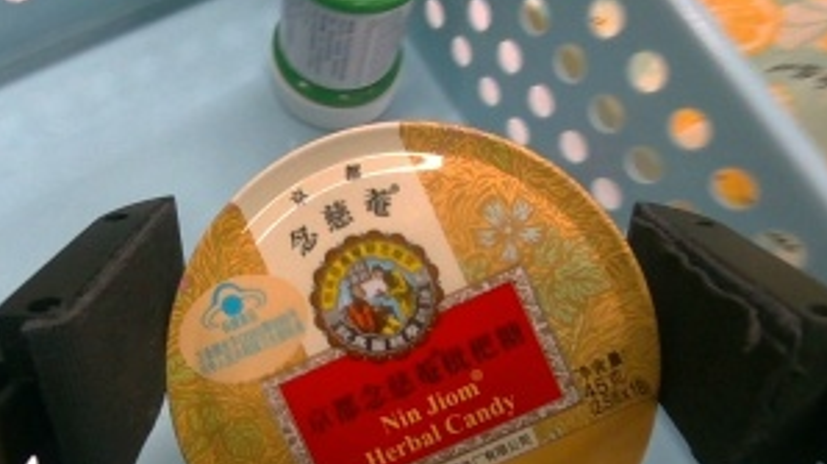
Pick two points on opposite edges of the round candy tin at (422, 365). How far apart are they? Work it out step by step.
Physical size: about 6.2 cm
Edge pixels: (169, 385), (656, 347)
Size in pixels = sqrt((656 - 169)^2 + (385 - 347)^2) = 488 px
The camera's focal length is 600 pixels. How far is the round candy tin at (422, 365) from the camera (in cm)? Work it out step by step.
Distance from the camera = focal length * physical size / size in pixels = 600 * 6.2 / 488 = 7.6 cm
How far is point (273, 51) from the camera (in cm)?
17.8
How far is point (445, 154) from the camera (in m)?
0.077
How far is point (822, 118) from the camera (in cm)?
16.4
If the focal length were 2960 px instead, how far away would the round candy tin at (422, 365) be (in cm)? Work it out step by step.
Distance from the camera = focal length * physical size / size in pixels = 2960 * 6.2 / 488 = 37.6 cm
